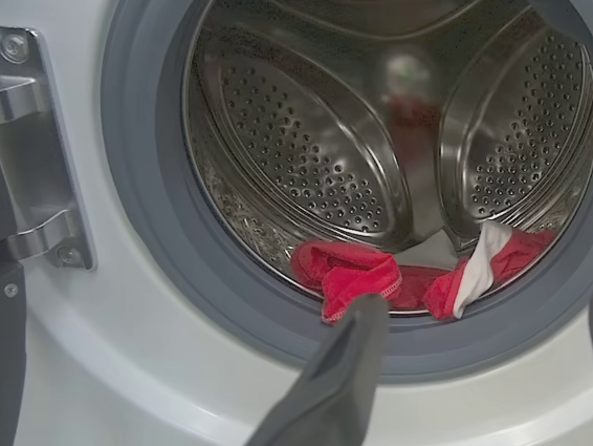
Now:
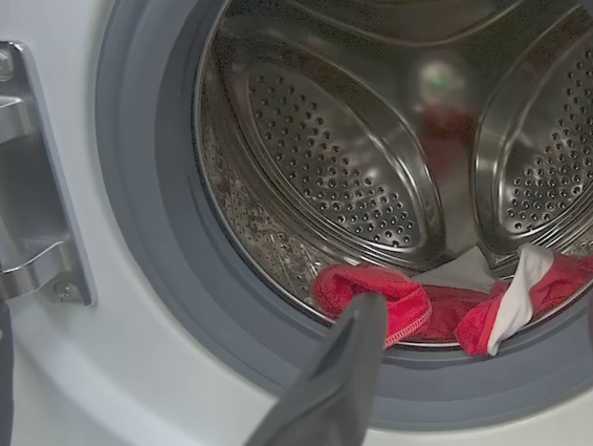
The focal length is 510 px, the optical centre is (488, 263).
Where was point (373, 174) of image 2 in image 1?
[342, 162]
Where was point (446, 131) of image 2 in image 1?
[412, 120]
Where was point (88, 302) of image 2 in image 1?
[89, 267]
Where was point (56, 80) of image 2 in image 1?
[66, 64]
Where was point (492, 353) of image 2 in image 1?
[458, 316]
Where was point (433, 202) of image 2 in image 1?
[400, 189]
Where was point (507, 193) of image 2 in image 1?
[471, 180]
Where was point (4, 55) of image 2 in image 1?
[20, 40]
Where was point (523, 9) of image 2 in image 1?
[482, 7]
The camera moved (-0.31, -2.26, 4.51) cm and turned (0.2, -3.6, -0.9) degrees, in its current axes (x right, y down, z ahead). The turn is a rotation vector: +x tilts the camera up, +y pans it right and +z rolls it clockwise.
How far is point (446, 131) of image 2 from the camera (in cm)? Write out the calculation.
In image 1: (412, 120)
Lens distortion: small
Corrected for the turn = (412, 120) rotated by (-0.2, 3.6, 0.9) degrees = (447, 122)
Shift in y = 122 - 131 = -9 px, too small to triangulate
Estimated depth ≈ 62.4 cm
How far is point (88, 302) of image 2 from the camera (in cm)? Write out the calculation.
In image 1: (89, 267)
Lens distortion: too large to triangulate
Estimated depth ≈ 28.9 cm
